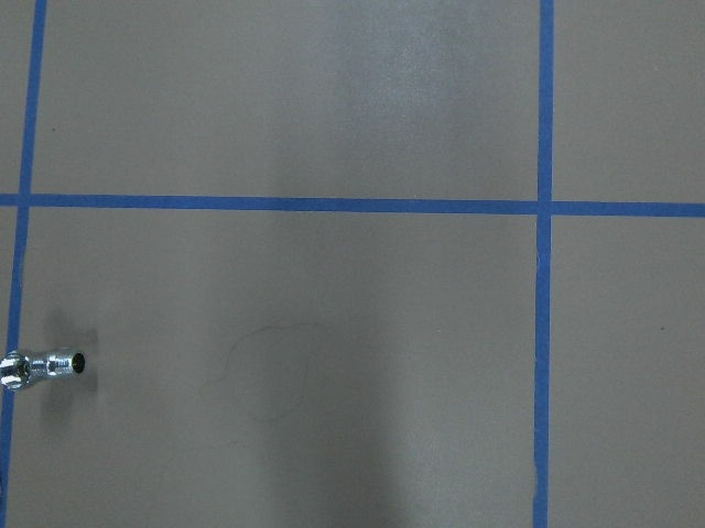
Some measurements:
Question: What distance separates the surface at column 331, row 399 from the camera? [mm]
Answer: The surface at column 331, row 399 sits 377 mm from the camera.

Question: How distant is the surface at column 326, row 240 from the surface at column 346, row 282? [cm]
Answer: Straight-line distance, the surface at column 346, row 282 to the surface at column 326, row 240: 3.5 cm.

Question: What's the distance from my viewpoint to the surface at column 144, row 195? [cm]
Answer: Along the camera's viewing axis, the surface at column 144, row 195 is 39.8 cm out.

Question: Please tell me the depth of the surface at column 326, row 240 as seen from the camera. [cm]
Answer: The camera sees the surface at column 326, row 240 at a depth of 38.5 cm.

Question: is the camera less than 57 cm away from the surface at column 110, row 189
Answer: Yes

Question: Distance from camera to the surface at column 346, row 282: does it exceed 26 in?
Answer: No

